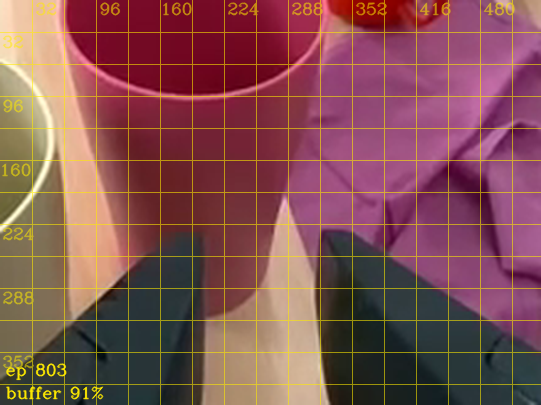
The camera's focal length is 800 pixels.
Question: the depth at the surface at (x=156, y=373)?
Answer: 0.067 metres

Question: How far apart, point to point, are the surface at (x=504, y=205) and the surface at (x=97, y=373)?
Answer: 0.470 metres

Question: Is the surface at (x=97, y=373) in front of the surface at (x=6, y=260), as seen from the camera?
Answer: Yep

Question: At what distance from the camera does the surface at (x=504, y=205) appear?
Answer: 0.510 metres

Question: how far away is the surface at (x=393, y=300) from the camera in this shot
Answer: 0.084 metres

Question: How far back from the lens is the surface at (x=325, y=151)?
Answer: 0.550 metres

